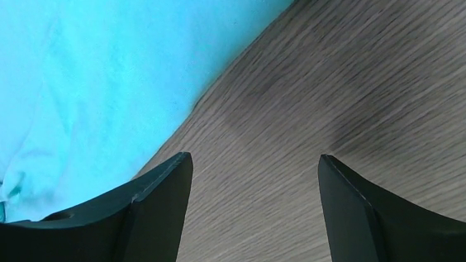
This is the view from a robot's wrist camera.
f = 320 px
How far in front of the tool tip does the cloth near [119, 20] sit along the gripper's pointing direction, ignoring sideways offset? (Unit: centimeters) Just the number.
8.5
For alignment with the cloth, what lateral step should the arm take? (Unit: centimeters) Just the number. Use signs: + is right.
-7.9
